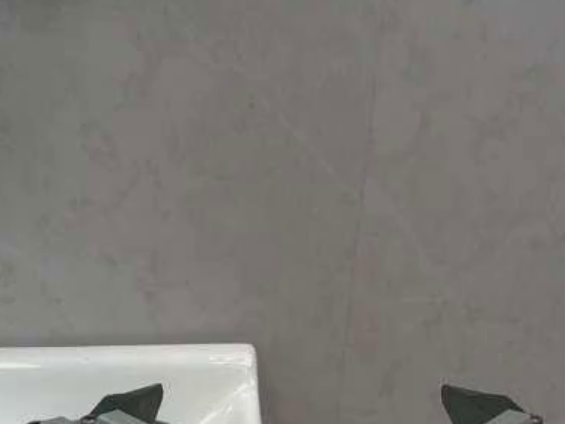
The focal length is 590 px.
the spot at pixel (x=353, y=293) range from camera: 48.0 cm
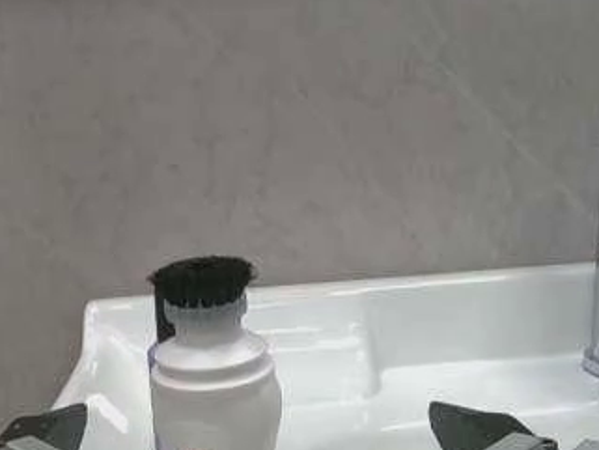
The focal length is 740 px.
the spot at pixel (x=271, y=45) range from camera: 57.3 cm
